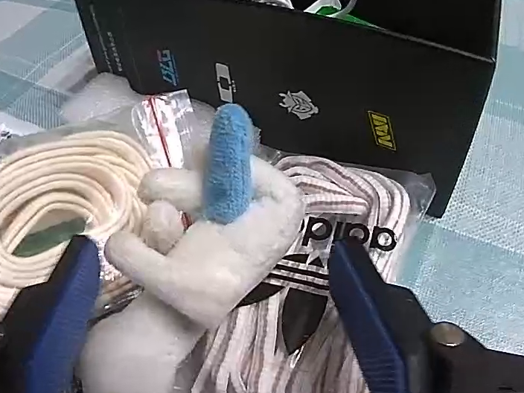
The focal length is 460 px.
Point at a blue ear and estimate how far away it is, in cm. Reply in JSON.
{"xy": [228, 169], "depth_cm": 11.8}
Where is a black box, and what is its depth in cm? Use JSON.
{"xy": [289, 71], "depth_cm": 15.9}
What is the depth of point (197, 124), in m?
0.182
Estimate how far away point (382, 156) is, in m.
0.160
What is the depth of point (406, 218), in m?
0.138
